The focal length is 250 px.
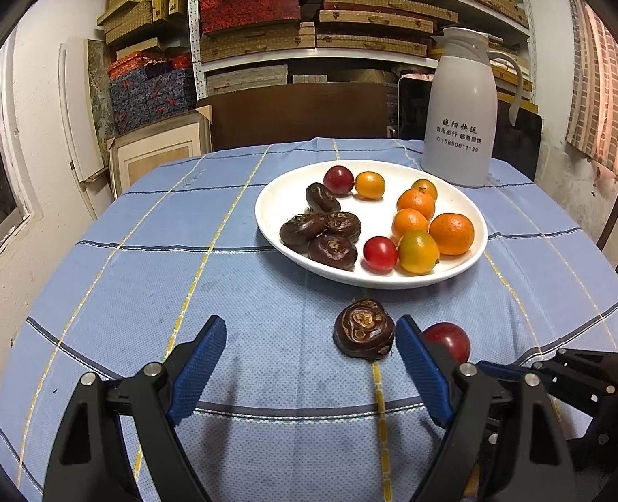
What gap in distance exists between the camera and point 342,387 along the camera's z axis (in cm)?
14.3

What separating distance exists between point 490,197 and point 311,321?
38.2 cm

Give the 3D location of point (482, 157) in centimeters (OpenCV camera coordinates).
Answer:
(30.4, -16.6, 33.8)

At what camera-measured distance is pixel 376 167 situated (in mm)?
355

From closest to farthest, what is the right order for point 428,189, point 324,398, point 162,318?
point 324,398
point 162,318
point 428,189

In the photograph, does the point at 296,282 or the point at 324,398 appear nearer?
the point at 324,398

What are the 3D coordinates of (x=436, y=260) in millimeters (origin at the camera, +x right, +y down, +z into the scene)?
(105, 8, 187)

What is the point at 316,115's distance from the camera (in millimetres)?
1012

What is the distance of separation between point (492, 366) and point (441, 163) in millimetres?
373

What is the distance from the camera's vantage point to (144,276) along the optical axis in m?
0.23

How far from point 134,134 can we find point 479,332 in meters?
1.48

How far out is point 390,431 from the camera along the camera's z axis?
0.381 feet

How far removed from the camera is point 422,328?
0.567 feet

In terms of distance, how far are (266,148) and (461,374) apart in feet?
1.89

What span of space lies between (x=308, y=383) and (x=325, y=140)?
0.56m

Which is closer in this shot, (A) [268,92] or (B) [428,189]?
(B) [428,189]

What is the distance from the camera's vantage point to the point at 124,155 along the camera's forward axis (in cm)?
98.5

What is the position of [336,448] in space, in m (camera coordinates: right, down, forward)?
(0.016, 0.115, 0.111)

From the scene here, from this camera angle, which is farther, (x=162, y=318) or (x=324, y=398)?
(x=162, y=318)

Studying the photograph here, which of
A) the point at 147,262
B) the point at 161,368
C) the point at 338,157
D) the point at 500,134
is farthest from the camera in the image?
the point at 500,134

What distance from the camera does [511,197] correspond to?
34.4 cm

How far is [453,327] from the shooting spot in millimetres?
135

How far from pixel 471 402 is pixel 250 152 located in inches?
22.83
